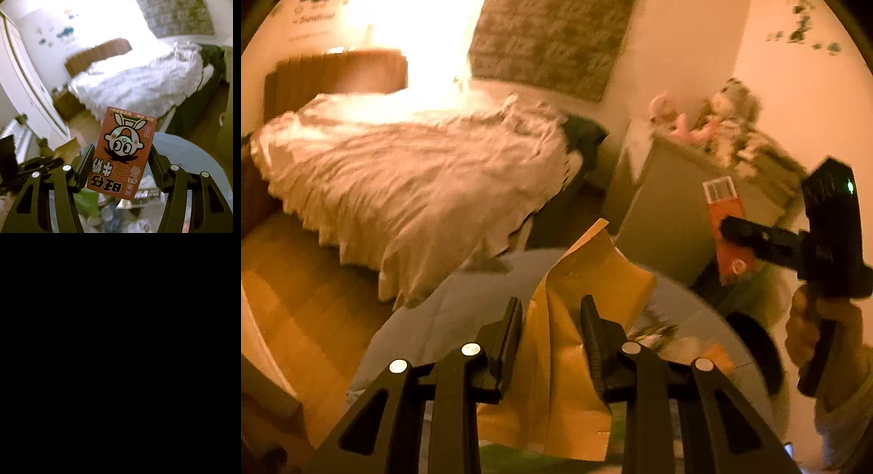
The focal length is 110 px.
the table near 190,154 camera distance ... 0.23 metres.
distant one of the red milk box near 123,152, pixel 190,162 ... Pixel 190,162.
depth at pixel 132,45 ... 2.34 metres.
